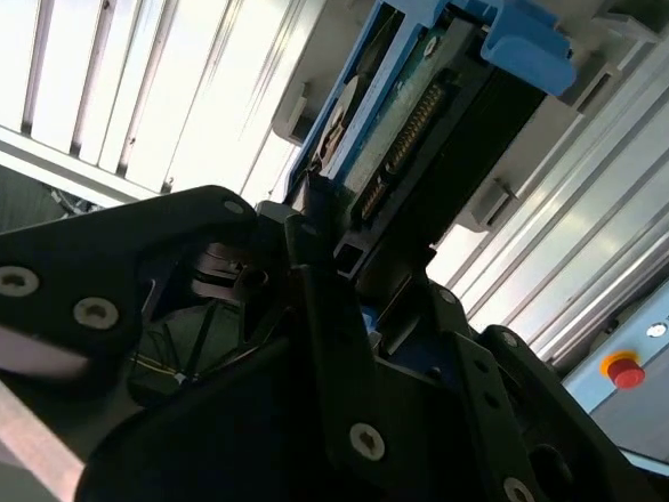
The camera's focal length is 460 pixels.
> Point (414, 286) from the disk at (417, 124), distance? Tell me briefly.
0.045 m or so.
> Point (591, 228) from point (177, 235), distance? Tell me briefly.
0.419 m or so.
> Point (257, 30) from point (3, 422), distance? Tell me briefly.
0.323 m or so.
